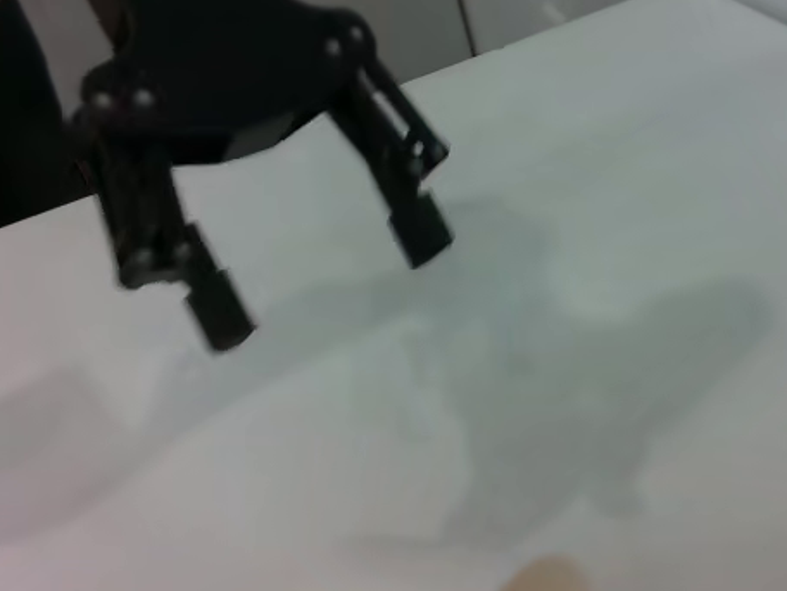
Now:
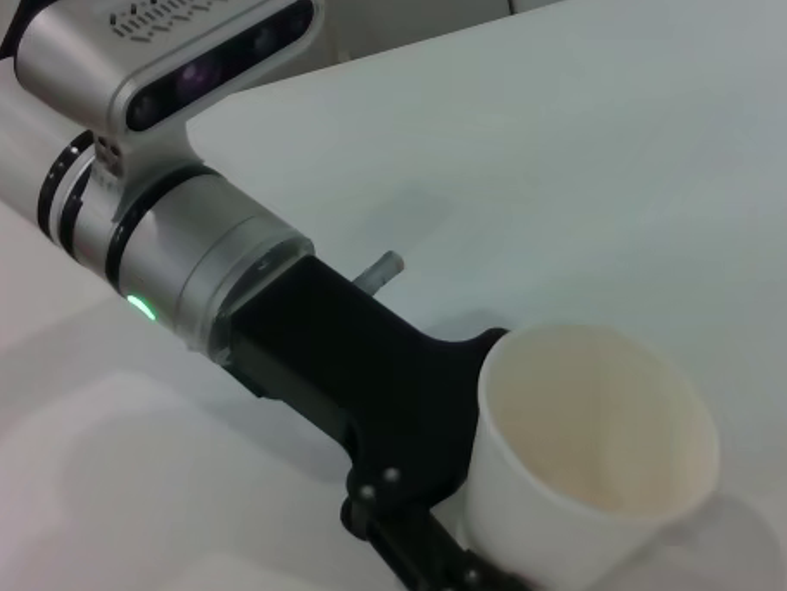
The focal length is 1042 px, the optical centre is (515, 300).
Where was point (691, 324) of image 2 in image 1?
[659, 332]
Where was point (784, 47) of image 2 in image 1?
[732, 65]
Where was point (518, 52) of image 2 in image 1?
[478, 90]
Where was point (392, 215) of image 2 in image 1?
[366, 253]
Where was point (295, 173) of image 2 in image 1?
[270, 222]
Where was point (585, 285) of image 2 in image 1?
[556, 305]
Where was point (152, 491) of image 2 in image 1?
[150, 535]
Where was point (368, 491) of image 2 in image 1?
moved
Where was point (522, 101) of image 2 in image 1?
[484, 136]
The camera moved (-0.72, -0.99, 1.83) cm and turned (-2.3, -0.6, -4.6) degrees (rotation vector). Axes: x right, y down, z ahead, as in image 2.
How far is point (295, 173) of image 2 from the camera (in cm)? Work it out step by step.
In image 1: (270, 222)
Lens distortion: small
With the camera's turn undone = (270, 222) rotated by (2.3, 0.6, 4.6) degrees = (289, 161)
Disparity in y = 161 - 173 = -12 px
Pixels from centre = 161 - 300 = -139 px
Depth = (focal length · move down - pixels from centre · move ahead) / disparity = (1042 · (-0.99) - (-139) · 1.83) / (-12) = (-1031.58 - (-254.37)) / (-12) = -777.21 / (-12) = 64.8 cm
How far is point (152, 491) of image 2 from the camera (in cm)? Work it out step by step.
In image 1: (150, 535)
Lens distortion: small
With the camera's turn undone = (150, 535) rotated by (2.3, 0.6, 4.6) degrees = (149, 462)
Disparity in y = 462 - 491 = -29 px
Pixels from centre = 462 - 300 = 162 px
Depth = (focal length · move down - pixels from centre · move ahead) / disparity = (1042 · (-0.99) - 162 · 1.83) / (-29) = (-1031.58 - 296.46) / (-29) = -1328.04 / (-29) = 45.8 cm
